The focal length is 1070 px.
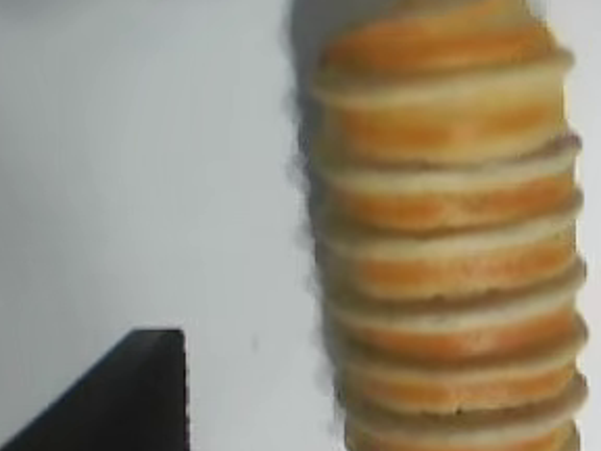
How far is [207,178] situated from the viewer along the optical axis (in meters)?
0.246

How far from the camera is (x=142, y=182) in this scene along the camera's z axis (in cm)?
24.6

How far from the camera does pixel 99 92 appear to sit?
237mm

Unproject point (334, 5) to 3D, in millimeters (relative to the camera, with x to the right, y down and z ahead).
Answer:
(7, -48, 230)

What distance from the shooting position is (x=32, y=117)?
0.240m

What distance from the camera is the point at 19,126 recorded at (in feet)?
0.789

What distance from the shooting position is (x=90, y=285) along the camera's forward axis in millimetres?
257

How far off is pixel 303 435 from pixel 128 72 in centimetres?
10.2

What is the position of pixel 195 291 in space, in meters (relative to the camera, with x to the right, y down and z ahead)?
(-0.025, 0.015, 0.258)

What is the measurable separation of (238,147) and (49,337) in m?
0.066

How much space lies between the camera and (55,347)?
0.264m

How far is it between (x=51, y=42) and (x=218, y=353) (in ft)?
0.275

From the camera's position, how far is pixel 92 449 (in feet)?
0.307

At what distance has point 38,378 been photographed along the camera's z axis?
268 millimetres

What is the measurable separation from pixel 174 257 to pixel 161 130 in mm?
31

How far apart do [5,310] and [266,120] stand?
76mm

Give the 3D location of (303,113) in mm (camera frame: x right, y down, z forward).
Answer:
(1, -25, 240)

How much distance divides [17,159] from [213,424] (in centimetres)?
8.1
